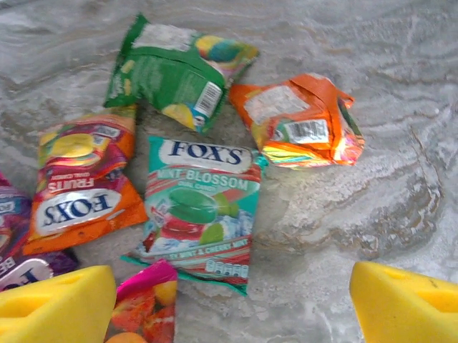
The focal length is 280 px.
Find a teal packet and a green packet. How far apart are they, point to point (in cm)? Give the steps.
Teal packet: at (202, 186), depth ~ 27.0 cm
Green packet: at (183, 69), depth ~ 28.8 cm
Difference across the image ~ 12.1 cm
Depth difference = 28.8 - 27.0 = 1.8 cm
Straight-line distance = sqrt(difference across the image**2 + depth difference**2) = sqrt(12.1**2 + 1.8**2) = 12.2 cm
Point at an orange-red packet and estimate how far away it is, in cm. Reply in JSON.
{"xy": [84, 199], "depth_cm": 29.1}
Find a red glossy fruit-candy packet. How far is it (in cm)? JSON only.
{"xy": [144, 312], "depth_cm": 24.3}
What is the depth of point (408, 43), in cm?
31.1
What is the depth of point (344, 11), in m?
0.332
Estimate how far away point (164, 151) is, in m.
0.292
